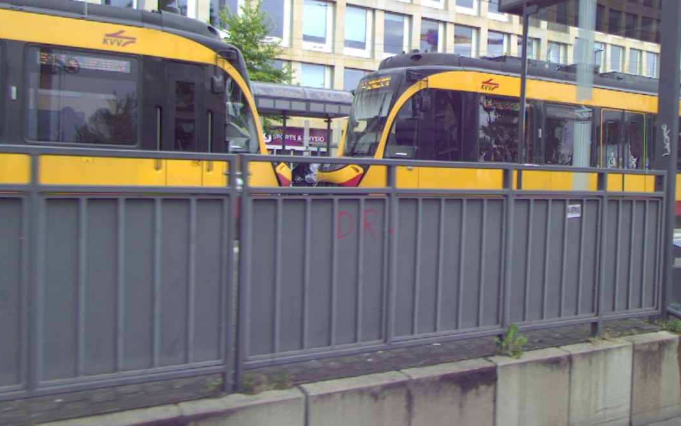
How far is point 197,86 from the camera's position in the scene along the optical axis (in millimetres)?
10466

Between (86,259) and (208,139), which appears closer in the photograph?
(86,259)

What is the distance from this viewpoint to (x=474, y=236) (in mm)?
3199

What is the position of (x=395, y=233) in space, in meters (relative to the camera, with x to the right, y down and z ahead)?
(0.27, 0.09, 3.01)

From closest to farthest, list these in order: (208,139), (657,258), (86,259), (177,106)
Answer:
(86,259) < (657,258) < (208,139) < (177,106)

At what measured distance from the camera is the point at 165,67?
33.2 feet

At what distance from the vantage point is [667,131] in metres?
3.85

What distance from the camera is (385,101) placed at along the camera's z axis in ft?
41.5

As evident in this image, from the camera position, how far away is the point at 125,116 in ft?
40.2

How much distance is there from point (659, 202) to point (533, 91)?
33.1 ft

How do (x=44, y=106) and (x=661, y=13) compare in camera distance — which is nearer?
(x=661, y=13)

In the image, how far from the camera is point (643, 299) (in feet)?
12.2

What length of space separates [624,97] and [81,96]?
38.0 feet

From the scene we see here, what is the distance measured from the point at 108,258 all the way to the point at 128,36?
26.9 ft

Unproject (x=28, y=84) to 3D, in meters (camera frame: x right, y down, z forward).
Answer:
(-4.34, -1.75, 9.44)

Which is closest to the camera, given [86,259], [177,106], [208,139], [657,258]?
[86,259]

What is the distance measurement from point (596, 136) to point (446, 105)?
160 inches

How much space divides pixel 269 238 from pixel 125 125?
10.3 metres

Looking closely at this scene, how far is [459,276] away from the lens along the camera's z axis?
127 inches

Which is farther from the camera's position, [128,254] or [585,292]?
[585,292]

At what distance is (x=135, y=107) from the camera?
32.9 ft

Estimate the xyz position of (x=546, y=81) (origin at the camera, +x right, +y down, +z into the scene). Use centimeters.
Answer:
(450, -275, 1346)

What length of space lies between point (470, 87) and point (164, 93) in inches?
232
